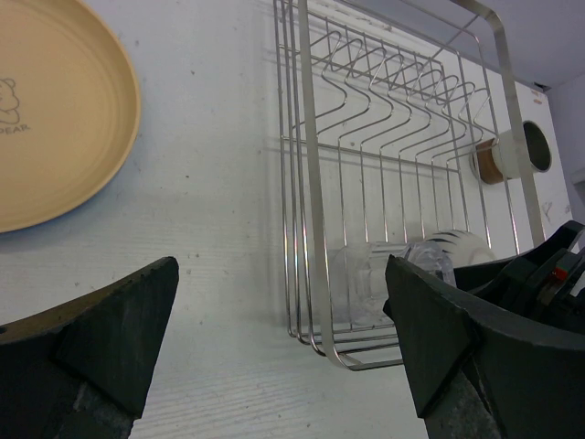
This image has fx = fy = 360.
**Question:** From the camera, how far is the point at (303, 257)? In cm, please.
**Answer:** ~37.3 centimetres

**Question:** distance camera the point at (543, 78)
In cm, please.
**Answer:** ~73.9 centimetres

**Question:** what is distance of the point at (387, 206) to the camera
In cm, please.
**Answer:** ~44.6 centimetres

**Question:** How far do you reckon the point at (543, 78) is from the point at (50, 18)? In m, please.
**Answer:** ~0.859 metres

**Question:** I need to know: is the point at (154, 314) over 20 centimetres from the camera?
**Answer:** No

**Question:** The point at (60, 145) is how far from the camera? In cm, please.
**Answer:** ~26.3 centimetres

